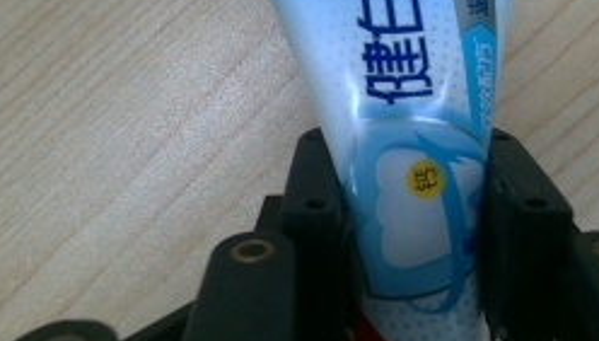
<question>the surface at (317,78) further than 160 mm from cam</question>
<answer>Nope</answer>
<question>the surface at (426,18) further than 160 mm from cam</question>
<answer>Nope</answer>
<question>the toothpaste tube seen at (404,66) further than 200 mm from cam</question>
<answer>Nope</answer>
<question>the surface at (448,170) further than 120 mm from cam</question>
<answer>Nope</answer>
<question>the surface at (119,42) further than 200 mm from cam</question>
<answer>Nope</answer>
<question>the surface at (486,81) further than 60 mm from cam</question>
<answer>Yep</answer>
